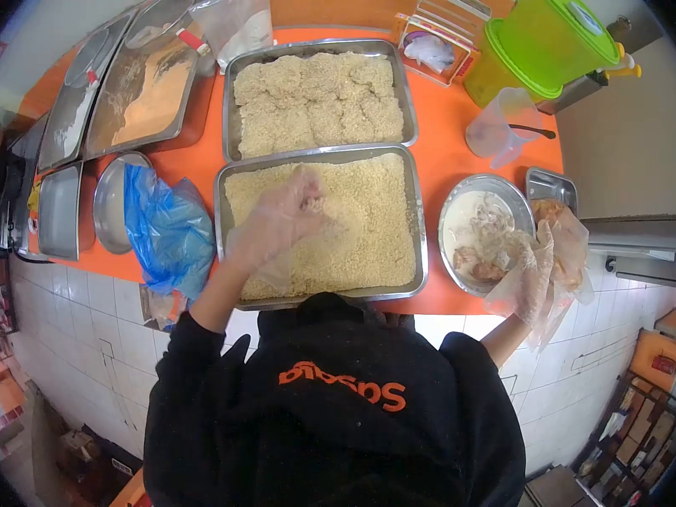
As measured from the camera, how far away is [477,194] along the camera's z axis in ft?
1.526

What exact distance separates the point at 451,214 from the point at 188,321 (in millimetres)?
500

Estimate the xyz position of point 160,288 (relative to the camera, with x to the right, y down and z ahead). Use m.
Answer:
(-0.312, 0.061, 0.377)

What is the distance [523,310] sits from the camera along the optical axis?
1.059 feet

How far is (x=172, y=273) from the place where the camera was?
40.1 centimetres

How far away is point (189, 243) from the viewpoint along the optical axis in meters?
0.446

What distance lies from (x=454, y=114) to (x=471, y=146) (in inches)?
3.65

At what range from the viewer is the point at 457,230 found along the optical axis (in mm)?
477

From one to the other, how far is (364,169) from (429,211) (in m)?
0.173

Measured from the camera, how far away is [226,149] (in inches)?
17.58

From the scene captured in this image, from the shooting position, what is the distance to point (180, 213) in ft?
1.318

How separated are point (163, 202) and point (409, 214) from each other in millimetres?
451

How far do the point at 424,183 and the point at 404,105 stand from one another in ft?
0.574

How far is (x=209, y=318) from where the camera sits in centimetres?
29.7

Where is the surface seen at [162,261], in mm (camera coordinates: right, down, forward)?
(-310, 15, 384)

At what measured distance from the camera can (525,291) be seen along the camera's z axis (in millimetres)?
331

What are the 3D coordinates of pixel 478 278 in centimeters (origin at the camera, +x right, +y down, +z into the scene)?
(28.9, 5.2, 47.8)

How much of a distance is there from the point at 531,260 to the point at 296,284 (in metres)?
0.415
